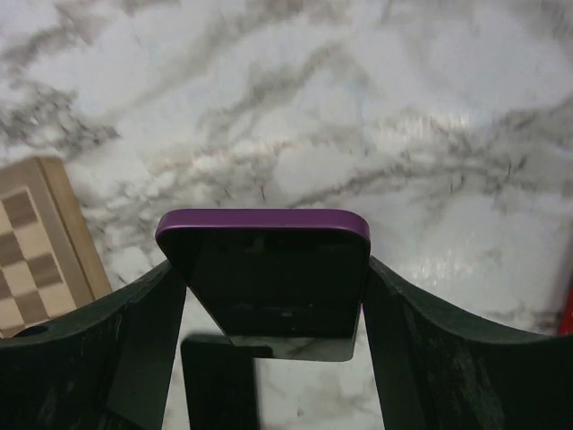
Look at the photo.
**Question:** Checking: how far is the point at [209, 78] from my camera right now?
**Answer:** 28.7 cm

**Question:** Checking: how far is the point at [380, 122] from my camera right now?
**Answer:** 26.9 cm

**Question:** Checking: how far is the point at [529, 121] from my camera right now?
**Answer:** 24.9 cm

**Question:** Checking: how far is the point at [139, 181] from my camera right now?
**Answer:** 31.6 cm

